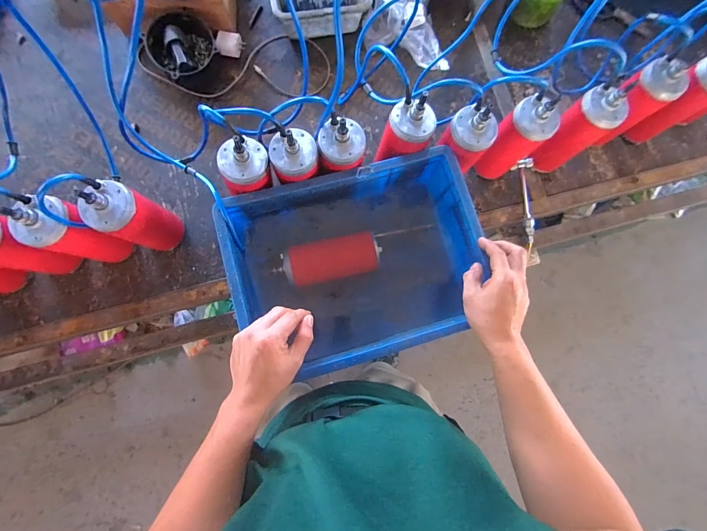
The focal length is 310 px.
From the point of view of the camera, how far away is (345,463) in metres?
0.302

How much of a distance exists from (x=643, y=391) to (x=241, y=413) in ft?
5.674

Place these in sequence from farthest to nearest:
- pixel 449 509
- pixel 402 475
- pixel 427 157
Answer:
pixel 427 157 → pixel 402 475 → pixel 449 509

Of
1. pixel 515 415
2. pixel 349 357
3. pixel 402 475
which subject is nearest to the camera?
pixel 402 475

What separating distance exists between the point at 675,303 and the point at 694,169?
1038 millimetres

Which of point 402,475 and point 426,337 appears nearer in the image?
point 402,475

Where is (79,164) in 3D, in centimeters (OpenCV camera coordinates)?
(-54.2, -20.0, 62.3)

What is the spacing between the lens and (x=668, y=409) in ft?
4.420

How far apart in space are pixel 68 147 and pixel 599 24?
118.9cm

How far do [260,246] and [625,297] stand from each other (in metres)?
1.613

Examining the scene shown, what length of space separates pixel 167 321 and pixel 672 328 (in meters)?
2.146

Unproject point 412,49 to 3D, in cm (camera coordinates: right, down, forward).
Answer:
(12.5, -45.8, 66.7)

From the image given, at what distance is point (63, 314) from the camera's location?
58.1cm

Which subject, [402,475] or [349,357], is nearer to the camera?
[402,475]

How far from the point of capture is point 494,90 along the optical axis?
27.28 inches

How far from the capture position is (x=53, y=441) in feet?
3.971

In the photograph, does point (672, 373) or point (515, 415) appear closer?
point (515, 415)

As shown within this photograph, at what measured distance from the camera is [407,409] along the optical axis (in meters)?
0.415

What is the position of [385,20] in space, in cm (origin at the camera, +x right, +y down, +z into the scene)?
(6.8, -51.7, 66.3)

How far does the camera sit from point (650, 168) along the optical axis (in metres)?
0.691

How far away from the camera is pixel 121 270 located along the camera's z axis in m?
0.600

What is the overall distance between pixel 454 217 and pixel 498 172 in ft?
0.578

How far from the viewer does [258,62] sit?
0.665m
